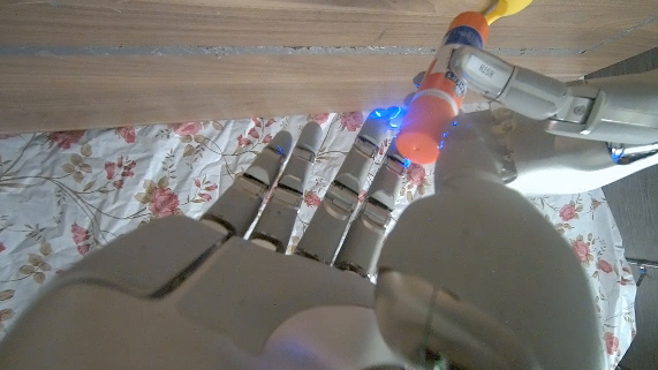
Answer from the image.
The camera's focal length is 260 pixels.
depth from camera for the point at (588, 251)
Use mm. Answer: The point at (588, 251) lies at roughly 782 mm from the camera.
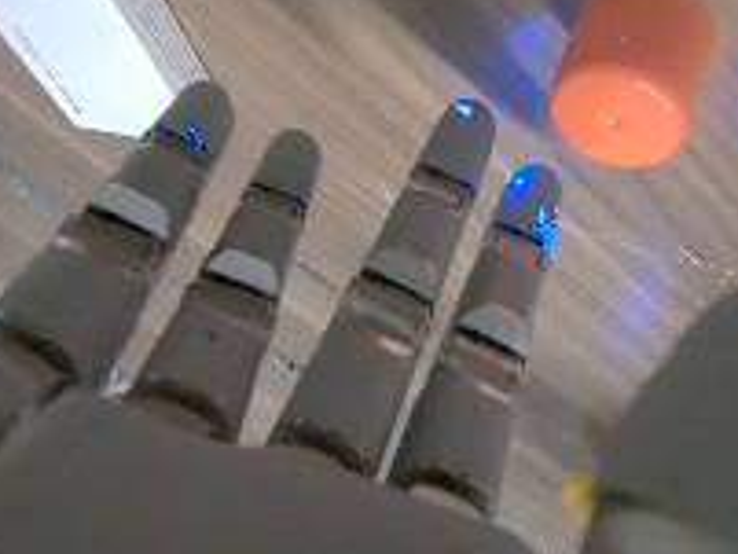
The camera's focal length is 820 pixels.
depth from camera for the point at (376, 108)
Use mm. Answer: The point at (376, 108) lies at roughly 223 mm from the camera.
